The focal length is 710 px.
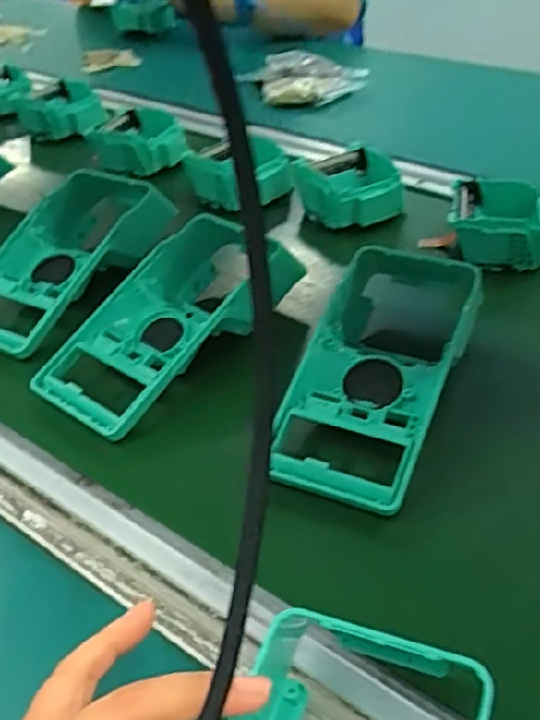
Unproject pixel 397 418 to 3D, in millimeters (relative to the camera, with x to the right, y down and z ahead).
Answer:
(70, 33, 389)

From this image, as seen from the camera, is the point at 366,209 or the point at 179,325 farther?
the point at 366,209

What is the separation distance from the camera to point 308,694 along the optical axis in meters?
0.282

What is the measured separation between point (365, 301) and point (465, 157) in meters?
0.437

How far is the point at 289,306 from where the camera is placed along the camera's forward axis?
52.2 centimetres

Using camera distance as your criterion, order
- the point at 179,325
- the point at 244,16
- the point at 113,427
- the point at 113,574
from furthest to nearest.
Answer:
1. the point at 244,16
2. the point at 179,325
3. the point at 113,427
4. the point at 113,574

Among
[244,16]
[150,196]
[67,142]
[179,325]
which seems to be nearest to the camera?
[179,325]

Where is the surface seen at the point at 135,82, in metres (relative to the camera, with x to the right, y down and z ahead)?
(-0.168, -0.345, 0.901)

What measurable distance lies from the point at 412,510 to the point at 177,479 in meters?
0.134

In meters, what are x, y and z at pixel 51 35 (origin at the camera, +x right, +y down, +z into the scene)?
(-0.327, -0.485, 1.088)

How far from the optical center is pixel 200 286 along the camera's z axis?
531 millimetres

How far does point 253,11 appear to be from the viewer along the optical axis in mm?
962

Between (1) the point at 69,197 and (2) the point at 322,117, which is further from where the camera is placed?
(2) the point at 322,117

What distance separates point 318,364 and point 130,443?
0.394 feet

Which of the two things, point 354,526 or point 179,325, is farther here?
point 179,325

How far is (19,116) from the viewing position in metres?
0.809

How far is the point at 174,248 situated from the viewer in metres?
0.504

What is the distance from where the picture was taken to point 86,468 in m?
0.405

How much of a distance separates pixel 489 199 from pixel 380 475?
285 mm

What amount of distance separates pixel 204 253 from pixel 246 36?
599 mm

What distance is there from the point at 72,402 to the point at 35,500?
0.075 m

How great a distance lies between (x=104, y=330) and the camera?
1.541 ft

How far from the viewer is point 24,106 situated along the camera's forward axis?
31.37 inches
